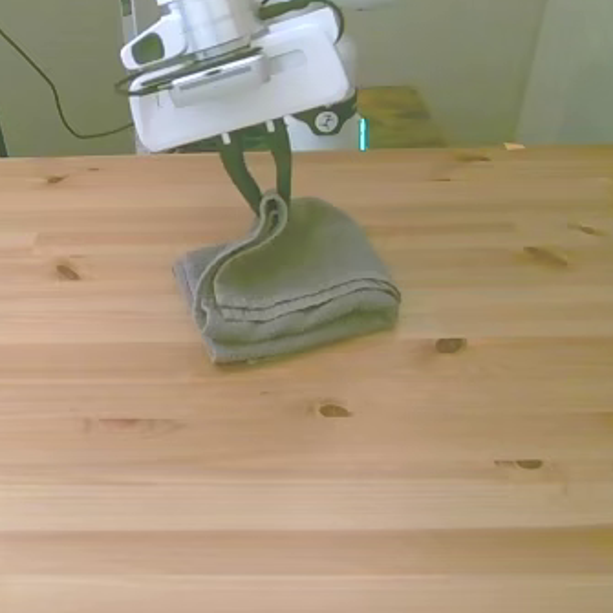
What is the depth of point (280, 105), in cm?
64.5
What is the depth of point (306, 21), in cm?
61.8
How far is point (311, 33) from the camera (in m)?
0.618
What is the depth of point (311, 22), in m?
0.616
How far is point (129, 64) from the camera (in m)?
0.642
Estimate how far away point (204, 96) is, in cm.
65.5
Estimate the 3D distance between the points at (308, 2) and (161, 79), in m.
0.144
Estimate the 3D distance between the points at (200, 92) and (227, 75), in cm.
3.0
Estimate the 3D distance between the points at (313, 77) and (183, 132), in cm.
12.9
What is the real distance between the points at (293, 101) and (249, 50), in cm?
5.9
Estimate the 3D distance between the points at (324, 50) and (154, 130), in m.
0.171
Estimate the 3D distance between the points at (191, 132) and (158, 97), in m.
0.044
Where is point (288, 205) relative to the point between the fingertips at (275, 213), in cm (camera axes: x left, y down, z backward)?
-1.1, -0.7, 1.6
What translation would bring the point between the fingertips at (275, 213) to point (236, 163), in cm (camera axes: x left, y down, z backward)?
3.8, -4.6, 2.3
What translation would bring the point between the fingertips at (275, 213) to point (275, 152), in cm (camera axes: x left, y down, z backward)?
0.3, -5.6, 3.3
